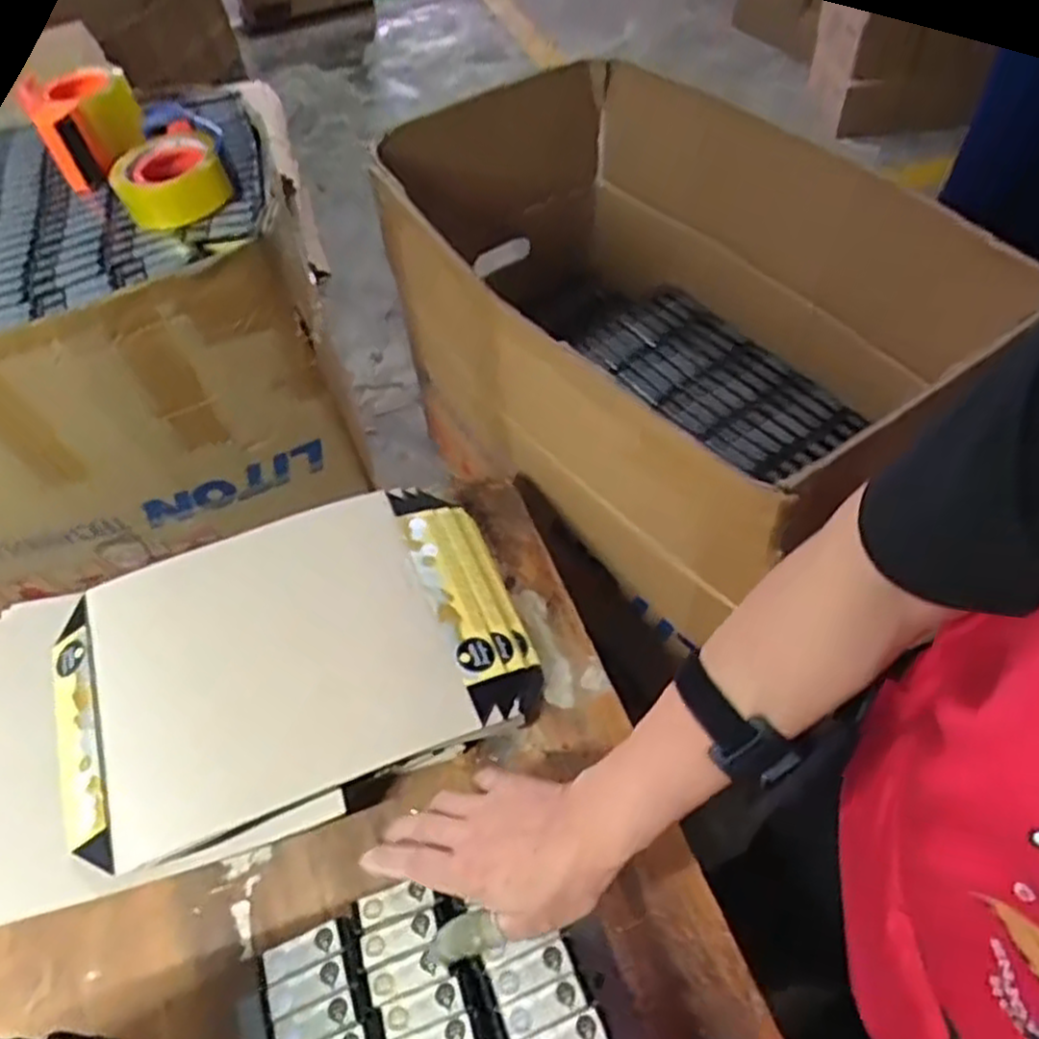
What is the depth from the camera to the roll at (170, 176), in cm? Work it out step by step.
Edges: (122, 204), (220, 159)
Physical size across the view ≈ 10.6 cm
Apparent size = √((220 - 122)² + (204 - 159)²) = 108 px
Focal length ≈ 770 px
Depth = focal length × physical size / apparent size = 770 × 10.6 / 108 = 75.6 cm
